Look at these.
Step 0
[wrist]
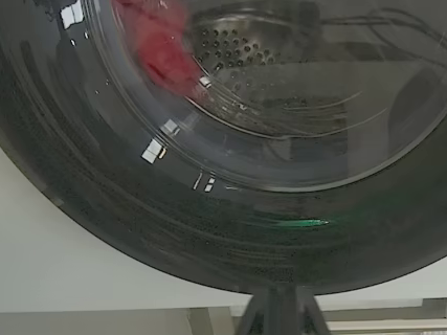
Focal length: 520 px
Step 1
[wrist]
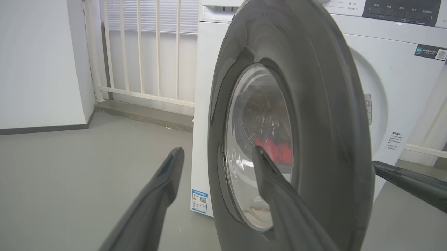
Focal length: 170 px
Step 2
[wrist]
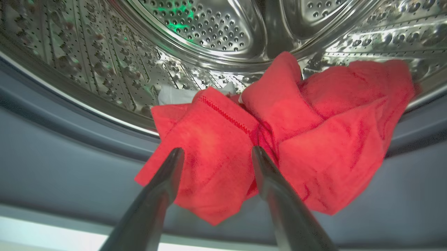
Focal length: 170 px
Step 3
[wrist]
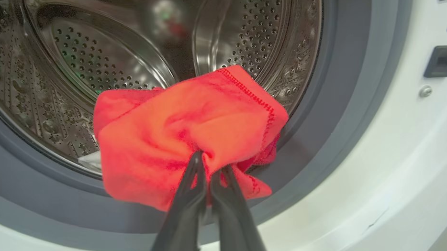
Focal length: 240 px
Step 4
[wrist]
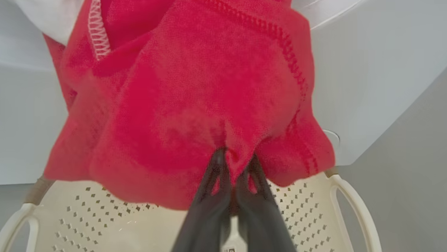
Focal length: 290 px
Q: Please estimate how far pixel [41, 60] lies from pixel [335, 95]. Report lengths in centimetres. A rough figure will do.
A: 25
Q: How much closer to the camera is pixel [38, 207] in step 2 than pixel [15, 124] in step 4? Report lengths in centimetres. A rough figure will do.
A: 16
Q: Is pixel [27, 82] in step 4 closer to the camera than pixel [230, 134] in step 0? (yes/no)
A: yes
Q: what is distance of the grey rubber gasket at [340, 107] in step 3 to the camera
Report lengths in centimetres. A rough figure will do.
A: 15
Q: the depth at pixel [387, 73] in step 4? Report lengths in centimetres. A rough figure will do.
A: 25
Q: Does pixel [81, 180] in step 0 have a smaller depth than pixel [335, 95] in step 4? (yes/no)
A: no
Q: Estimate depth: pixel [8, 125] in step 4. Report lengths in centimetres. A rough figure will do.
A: 26
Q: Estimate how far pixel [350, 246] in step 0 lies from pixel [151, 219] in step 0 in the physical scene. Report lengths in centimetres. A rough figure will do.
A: 17
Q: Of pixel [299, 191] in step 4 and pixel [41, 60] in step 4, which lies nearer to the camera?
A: pixel [41, 60] in step 4
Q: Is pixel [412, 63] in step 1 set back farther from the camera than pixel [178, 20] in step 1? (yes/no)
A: no
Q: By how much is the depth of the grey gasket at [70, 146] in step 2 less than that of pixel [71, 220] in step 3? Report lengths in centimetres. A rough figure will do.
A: 6
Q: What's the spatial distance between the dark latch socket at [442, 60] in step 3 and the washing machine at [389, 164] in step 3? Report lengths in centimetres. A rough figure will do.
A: 8
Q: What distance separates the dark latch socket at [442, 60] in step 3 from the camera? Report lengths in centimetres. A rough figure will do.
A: 14
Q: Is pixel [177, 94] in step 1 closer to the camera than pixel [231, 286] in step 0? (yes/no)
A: no
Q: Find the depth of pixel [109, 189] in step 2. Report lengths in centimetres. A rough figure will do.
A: 13
